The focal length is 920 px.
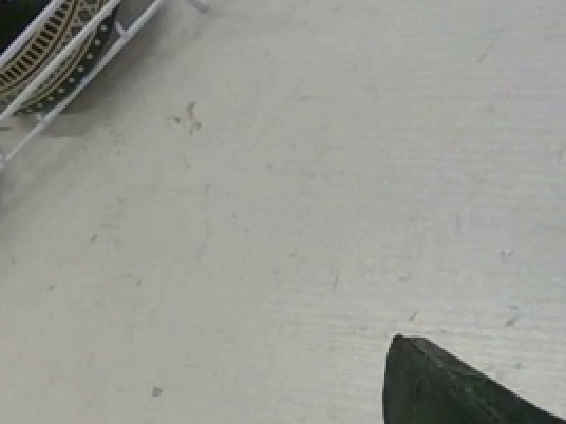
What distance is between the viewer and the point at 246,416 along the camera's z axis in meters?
0.372

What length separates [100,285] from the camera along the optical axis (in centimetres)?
42.7

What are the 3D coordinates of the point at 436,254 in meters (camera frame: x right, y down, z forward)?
(0.056, 0.016, 0.352)

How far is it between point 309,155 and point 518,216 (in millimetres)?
92

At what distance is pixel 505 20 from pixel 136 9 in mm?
181

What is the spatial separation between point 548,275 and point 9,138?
0.292 meters

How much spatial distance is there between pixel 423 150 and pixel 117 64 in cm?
17.5

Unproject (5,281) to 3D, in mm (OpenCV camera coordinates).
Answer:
(-143, 36, 458)

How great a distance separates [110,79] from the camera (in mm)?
460

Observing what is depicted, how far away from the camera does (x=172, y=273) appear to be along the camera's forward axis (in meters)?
0.409

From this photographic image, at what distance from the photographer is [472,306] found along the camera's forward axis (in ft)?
1.116

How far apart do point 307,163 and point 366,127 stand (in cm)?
2.9

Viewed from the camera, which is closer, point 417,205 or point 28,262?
point 417,205

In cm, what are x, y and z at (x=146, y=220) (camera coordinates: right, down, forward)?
(-6.4, 0.4, 42.4)

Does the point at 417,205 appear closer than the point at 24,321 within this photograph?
Yes

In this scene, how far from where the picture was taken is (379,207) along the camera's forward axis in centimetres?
36.9

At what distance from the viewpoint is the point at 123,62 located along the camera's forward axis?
0.459 meters

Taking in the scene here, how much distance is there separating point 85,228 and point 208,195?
0.072 metres

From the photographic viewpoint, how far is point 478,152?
1.165 feet

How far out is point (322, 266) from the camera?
1.225 ft
